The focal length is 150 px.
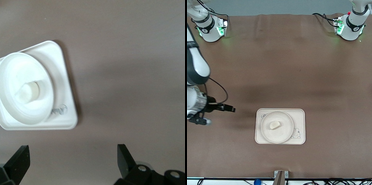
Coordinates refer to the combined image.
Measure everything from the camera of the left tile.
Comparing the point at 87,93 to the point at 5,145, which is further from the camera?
the point at 5,145

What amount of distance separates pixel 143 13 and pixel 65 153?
0.380 m

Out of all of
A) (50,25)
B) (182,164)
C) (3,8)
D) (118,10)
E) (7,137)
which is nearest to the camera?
(118,10)

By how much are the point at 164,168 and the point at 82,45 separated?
0.312 m

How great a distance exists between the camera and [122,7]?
275 mm

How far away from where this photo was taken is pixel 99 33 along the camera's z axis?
0.986ft

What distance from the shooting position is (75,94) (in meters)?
0.356

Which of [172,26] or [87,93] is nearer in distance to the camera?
[172,26]

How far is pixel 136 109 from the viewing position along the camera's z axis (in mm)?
310

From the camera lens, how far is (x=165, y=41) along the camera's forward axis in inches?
10.36

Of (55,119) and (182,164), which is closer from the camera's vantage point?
(182,164)

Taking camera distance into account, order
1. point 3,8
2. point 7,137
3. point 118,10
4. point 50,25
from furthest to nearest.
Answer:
point 7,137 > point 3,8 > point 50,25 > point 118,10

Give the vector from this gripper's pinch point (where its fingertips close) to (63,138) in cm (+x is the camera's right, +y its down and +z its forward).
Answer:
(-5.9, 6.5, 23.9)

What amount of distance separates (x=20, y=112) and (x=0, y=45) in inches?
7.96

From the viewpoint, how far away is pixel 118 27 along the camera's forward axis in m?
0.286

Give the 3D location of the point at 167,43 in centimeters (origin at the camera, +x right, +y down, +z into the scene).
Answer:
(12.9, -8.4, 26.3)

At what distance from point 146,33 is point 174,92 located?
11.7 centimetres

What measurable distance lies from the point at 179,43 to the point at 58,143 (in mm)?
365

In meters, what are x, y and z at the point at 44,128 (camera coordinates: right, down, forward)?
(-0.136, 0.101, 0.413)

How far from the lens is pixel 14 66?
0.401 m

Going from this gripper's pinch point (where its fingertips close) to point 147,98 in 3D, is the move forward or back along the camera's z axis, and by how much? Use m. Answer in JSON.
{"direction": "forward", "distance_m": 0.134}

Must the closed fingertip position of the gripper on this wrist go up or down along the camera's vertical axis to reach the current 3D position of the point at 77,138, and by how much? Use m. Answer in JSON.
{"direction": "down", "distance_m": 0.059}

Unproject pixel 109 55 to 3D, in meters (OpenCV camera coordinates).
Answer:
(0.034, -0.074, 0.304)

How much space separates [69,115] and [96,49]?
172mm

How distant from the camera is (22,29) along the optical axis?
0.367 m

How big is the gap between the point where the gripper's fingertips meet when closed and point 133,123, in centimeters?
19.0

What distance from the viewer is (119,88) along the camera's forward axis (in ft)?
1.025
